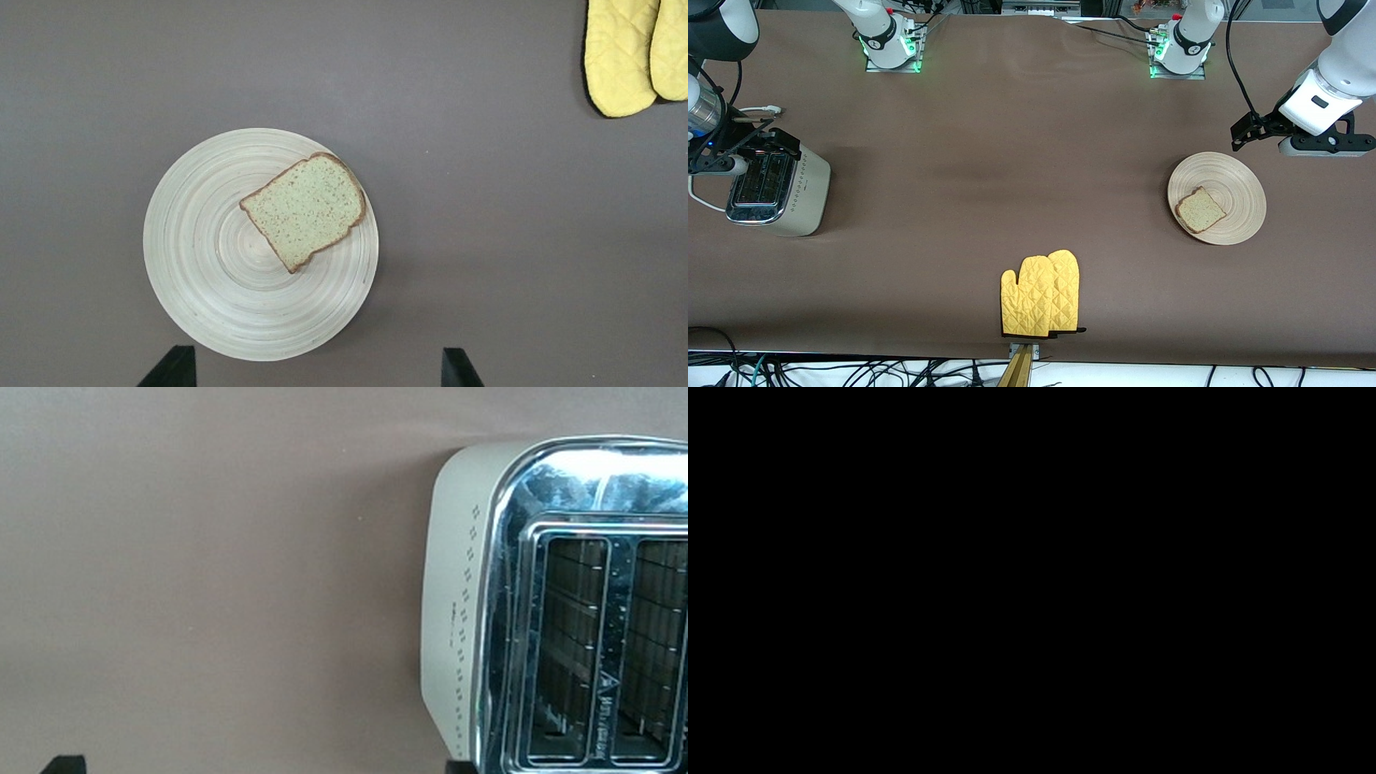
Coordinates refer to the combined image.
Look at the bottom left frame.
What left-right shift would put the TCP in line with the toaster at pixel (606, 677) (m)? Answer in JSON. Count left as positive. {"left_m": -0.189}
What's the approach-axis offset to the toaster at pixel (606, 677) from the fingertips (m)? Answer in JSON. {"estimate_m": 0.192}
